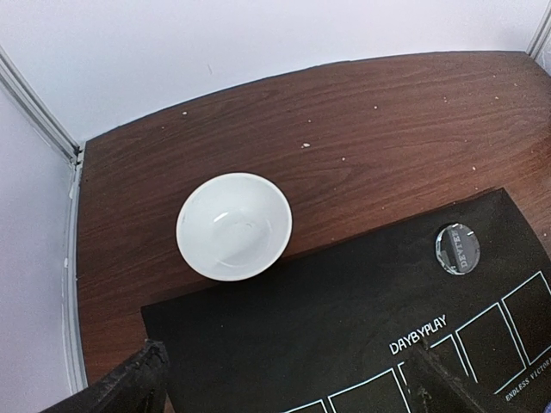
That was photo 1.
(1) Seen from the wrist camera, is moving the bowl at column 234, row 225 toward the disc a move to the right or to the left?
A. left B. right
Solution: B
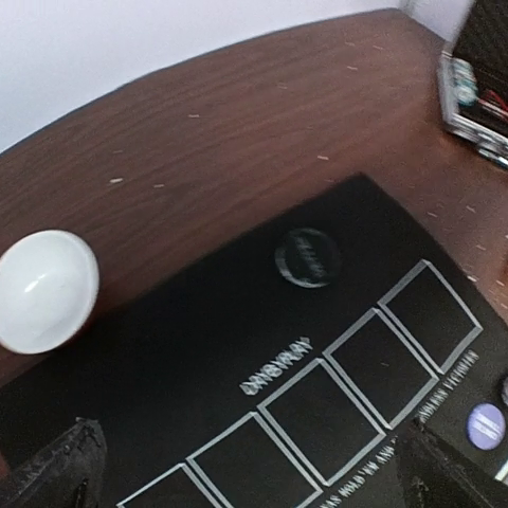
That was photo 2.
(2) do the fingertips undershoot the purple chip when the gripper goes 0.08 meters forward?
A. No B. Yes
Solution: B
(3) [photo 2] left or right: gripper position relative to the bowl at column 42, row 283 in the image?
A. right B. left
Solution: A
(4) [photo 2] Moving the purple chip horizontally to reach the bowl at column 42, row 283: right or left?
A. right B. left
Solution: B
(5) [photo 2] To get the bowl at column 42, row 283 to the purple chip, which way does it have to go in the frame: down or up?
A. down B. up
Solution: A
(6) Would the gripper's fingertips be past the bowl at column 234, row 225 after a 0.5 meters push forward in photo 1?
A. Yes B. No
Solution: A
